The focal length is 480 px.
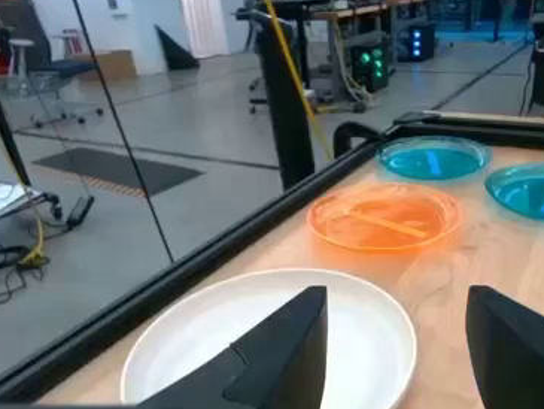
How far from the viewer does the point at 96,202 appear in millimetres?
3152

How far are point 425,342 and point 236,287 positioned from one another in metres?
0.16

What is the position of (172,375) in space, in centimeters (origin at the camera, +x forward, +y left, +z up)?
(32.9, 6.5, -11.4)

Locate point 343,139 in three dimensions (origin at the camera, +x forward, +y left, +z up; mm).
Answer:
(744, -112, 100)

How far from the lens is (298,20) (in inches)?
175.67

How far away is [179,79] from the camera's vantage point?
260.14 inches

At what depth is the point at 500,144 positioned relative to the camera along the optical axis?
677mm

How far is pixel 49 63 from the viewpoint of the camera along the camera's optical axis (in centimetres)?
553.0

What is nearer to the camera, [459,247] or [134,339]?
[134,339]

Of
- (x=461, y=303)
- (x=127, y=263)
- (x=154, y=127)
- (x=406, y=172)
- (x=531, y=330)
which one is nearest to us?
(x=531, y=330)

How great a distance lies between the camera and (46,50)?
5.58 m

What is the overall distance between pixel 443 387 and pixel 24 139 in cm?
503.9

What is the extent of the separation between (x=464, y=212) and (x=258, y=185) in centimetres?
263.2

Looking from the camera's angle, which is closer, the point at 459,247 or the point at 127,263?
the point at 459,247

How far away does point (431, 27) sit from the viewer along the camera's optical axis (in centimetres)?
631.0

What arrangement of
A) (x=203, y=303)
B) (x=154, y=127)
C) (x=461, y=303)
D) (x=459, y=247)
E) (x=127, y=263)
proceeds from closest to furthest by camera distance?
(x=461, y=303) < (x=203, y=303) < (x=459, y=247) < (x=127, y=263) < (x=154, y=127)

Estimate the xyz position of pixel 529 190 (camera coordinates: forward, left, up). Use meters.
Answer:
(0.514, -0.294, 0.017)

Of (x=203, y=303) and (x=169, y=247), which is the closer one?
(x=203, y=303)

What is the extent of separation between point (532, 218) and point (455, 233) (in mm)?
88

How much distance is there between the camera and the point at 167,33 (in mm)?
6913

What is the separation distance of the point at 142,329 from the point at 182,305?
1.50 inches

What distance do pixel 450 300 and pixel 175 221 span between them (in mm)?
2478

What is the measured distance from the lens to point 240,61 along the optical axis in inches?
281.61
